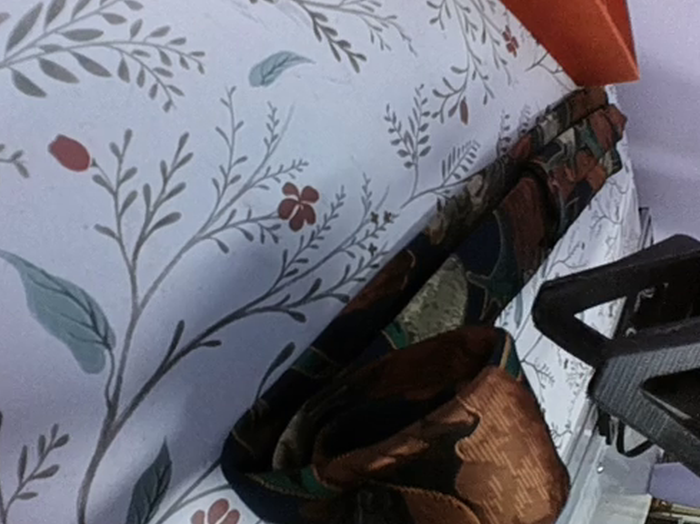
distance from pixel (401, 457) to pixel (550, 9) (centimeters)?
~25.0 cm

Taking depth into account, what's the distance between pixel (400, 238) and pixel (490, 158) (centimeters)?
~7.8 cm

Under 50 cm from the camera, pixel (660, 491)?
nope

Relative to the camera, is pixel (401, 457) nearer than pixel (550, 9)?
yep

